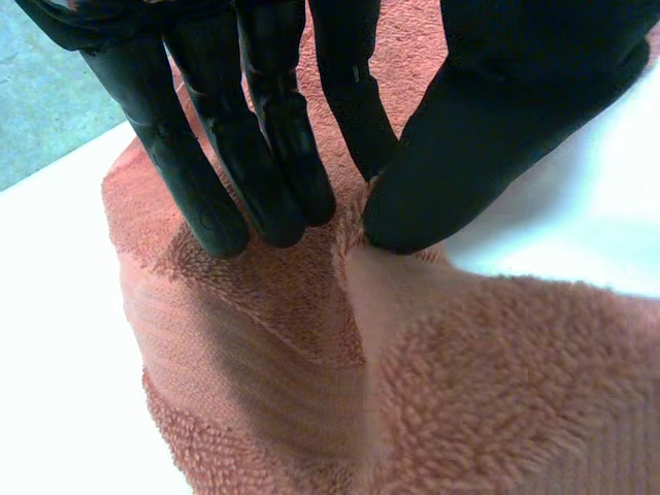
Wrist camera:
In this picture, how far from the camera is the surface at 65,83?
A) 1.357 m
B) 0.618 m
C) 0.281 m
B)
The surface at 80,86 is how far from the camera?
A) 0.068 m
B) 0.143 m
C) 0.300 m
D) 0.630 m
D)
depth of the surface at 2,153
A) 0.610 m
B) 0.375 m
A)
